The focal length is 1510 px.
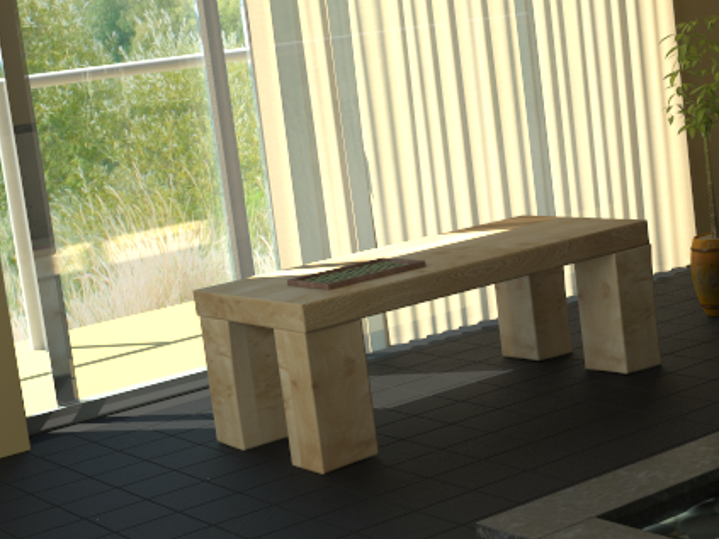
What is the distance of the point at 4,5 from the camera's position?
415 centimetres

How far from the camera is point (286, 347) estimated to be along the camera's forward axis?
3511 mm

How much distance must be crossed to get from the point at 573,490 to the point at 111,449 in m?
1.52

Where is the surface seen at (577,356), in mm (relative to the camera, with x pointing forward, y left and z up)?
(4327, -626, -249)

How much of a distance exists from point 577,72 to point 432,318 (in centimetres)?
100

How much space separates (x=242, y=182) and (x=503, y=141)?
2.94ft

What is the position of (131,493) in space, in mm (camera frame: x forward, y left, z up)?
(3543, 531, -523)

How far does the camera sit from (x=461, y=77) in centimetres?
479

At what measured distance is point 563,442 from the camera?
3484 millimetres

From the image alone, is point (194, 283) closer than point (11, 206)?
No

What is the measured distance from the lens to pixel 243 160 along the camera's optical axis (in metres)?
4.64

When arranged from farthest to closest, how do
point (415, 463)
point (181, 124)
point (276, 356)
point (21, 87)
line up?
point (181, 124)
point (21, 87)
point (276, 356)
point (415, 463)

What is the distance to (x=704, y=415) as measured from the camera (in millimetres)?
3551

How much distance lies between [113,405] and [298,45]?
118 cm

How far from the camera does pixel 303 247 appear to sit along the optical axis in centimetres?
451

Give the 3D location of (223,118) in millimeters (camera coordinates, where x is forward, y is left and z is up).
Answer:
(4549, 410, 457)

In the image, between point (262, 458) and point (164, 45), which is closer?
point (262, 458)

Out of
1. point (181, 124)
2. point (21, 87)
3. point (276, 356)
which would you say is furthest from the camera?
point (181, 124)

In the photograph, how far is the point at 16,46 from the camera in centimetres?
418

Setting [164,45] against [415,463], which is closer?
[415,463]

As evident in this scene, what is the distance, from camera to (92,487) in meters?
3.64

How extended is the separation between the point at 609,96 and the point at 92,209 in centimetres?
189

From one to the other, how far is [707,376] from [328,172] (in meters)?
1.31
